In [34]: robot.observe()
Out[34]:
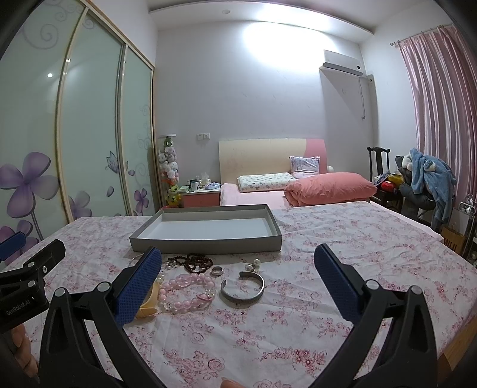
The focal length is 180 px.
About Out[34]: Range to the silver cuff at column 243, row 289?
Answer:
around 25.0 cm
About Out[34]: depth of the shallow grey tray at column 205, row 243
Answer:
around 34.5 cm
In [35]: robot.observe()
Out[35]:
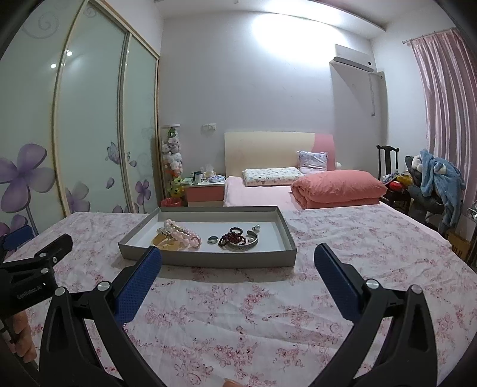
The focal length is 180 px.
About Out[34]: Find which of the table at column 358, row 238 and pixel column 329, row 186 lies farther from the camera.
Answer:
pixel column 329, row 186
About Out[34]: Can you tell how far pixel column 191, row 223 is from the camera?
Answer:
around 51.2 cm
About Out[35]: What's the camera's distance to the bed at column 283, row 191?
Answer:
around 174.6 cm
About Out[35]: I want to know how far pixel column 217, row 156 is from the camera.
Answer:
around 233.2 cm
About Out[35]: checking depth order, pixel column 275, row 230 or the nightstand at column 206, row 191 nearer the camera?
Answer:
pixel column 275, row 230
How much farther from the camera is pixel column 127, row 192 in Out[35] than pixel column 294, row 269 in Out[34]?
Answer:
123.1 cm
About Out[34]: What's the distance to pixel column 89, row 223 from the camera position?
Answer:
around 51.7 cm
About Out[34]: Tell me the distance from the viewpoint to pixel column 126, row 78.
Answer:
around 138.7 cm
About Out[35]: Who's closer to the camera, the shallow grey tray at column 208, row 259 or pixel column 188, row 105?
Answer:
the shallow grey tray at column 208, row 259
